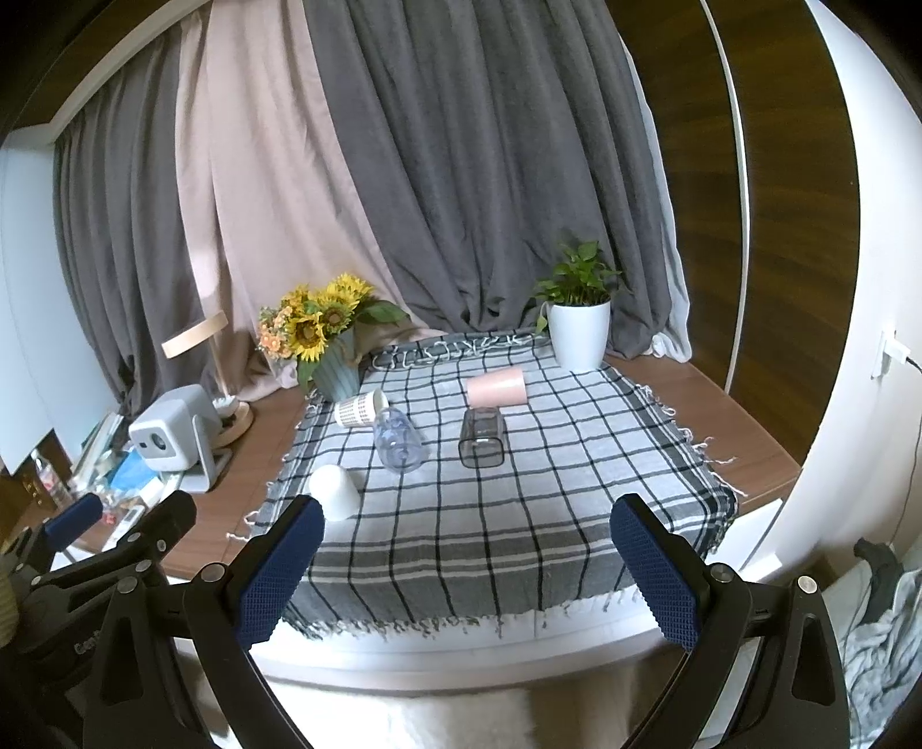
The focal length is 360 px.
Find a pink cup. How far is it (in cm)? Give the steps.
Pixel: (496, 388)
Endpoints: (467, 392), (525, 384)
Apparent span = sqrt((525 - 467)**2 + (392 - 384)**2) = 59 px
Actual span ~ 10.6 cm
Depth = focal length * actual span / apparent span = 360 * 10.6 / 59 = 64.7 cm
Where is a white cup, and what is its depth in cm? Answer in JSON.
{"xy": [333, 491], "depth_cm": 45.4}
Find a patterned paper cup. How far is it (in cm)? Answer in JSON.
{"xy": [359, 408], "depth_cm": 63.8}
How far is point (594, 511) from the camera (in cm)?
42.0
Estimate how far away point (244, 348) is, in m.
0.860
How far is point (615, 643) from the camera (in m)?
0.556
